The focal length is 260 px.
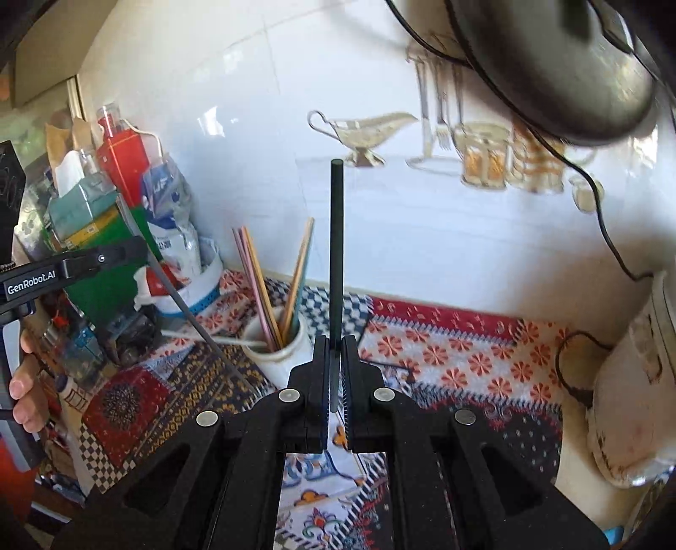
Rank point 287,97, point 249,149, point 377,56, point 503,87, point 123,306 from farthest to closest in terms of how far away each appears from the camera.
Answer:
point 123,306
point 249,149
point 287,97
point 377,56
point 503,87

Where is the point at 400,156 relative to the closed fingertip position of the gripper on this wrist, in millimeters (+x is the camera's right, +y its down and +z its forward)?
(79, -178, 140)

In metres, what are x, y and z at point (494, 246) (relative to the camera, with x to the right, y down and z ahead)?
(0.208, -0.041, 0.281)

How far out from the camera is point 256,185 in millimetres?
391

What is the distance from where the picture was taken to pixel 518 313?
316mm

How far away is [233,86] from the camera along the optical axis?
0.281 metres

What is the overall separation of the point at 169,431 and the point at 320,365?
39.9 cm

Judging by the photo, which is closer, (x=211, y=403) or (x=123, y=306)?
(x=211, y=403)

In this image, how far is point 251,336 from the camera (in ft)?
1.133

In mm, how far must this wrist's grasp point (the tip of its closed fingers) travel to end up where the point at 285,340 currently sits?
246

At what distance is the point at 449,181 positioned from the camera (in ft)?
0.857

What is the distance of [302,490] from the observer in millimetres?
241

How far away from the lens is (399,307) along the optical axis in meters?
0.405

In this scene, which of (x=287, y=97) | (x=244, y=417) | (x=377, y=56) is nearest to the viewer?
(x=244, y=417)

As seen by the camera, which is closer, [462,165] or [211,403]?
[462,165]

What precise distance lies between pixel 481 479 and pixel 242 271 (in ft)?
1.893

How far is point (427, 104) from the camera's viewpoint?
0.704 feet

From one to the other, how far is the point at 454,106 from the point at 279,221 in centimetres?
31.7

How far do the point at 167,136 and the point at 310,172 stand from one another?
33.8 centimetres

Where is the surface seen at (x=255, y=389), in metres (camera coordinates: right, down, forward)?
(-0.116, 0.170, 0.367)

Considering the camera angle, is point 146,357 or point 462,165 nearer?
point 462,165

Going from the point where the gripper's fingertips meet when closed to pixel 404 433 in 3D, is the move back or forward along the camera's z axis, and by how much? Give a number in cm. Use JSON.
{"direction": "back", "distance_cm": 6.9}

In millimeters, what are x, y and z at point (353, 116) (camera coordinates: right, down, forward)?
(26, -188, 260)

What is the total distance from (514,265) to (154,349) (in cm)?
61.5

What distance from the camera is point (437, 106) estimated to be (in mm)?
212

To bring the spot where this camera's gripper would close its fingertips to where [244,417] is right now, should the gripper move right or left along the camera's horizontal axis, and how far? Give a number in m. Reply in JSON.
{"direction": "left", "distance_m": 0.028}

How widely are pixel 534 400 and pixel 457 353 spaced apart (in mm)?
149
